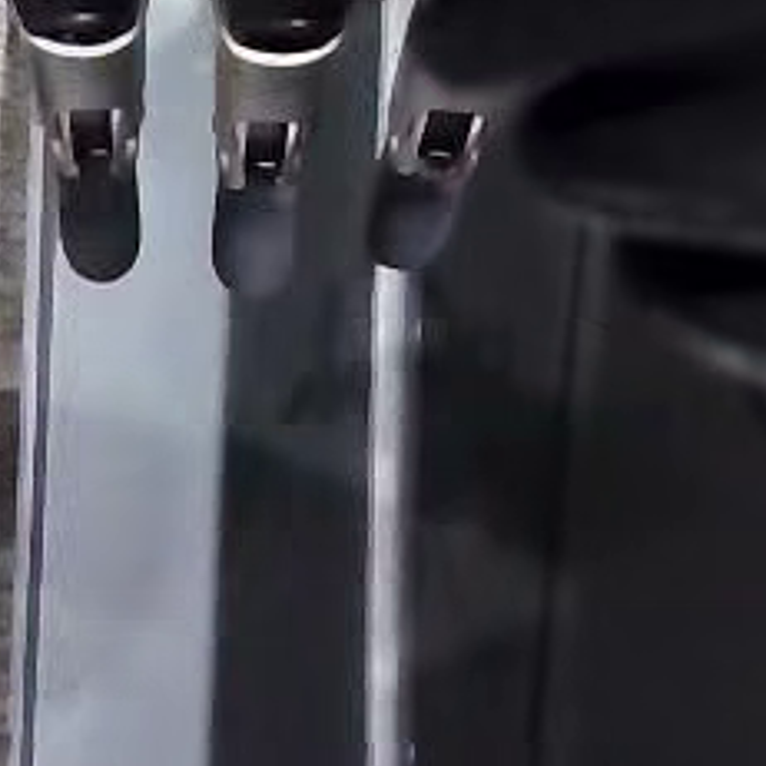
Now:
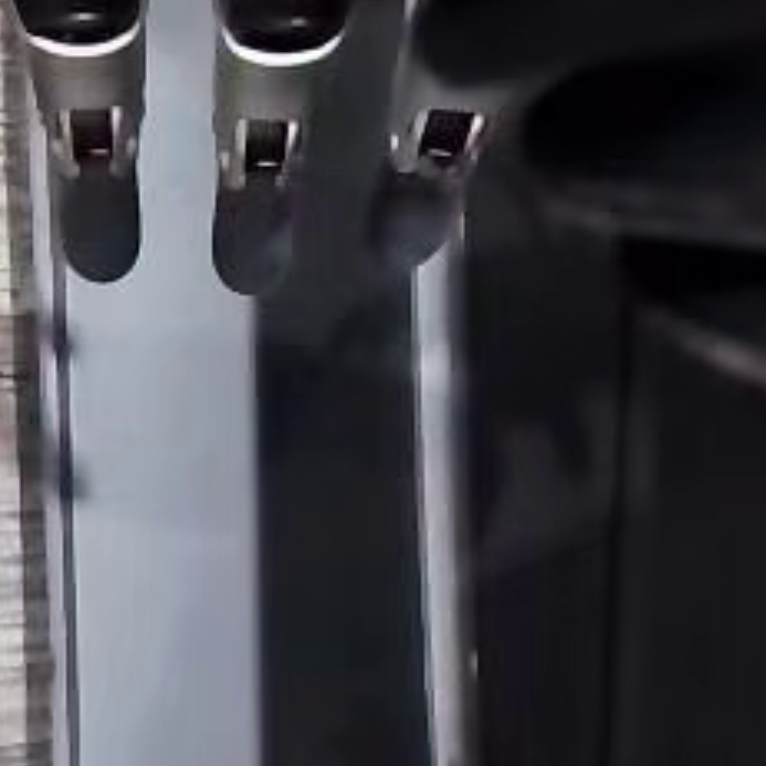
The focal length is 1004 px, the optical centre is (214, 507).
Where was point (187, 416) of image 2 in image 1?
[157, 503]
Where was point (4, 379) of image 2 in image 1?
out of view
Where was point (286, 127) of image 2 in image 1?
on the gripper
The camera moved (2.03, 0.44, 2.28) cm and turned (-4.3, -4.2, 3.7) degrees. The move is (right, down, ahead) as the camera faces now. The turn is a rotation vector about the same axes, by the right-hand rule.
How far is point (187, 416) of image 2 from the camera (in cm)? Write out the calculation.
In image 1: (157, 503)
Lens distortion: small
With the camera's turn undone = (157, 503) rotated by (4.3, 4.2, -3.7) degrees = (228, 429)
Parallax in x = 228 - 187 = 41 px
Pixels from centre = 228 - 214 = 14 px
Depth = (focal length * move right - pixels from centre * move ahead) / parallax = (1004 * 2.03 - 14 * 2.28) / 41 = (2038.12 - 31.92) / 41 = 2006.2 / 41 = 48.9 cm
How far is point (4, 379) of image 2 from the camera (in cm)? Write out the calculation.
In image 1: out of view, so can't triangulate
Depth by eye ~ 59.6 cm
